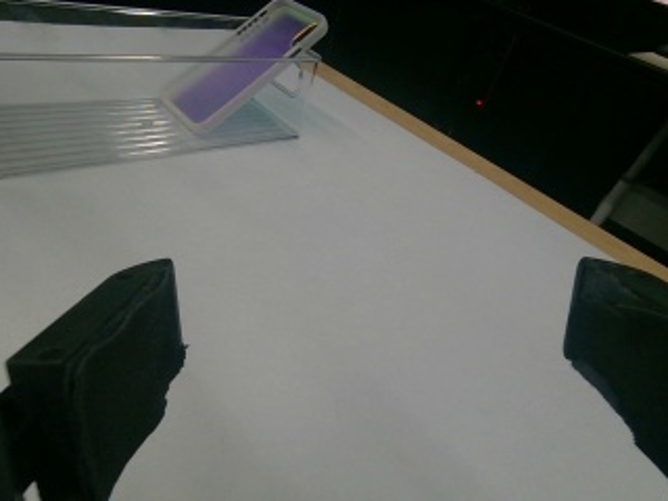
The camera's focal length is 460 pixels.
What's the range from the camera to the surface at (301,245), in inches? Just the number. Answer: 11.6
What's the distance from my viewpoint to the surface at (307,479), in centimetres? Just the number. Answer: 18.0
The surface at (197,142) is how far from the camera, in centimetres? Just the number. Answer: 35.8
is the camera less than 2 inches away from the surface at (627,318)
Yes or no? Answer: no
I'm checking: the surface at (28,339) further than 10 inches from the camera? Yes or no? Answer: no
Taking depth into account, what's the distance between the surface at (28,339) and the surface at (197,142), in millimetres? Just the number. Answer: 207
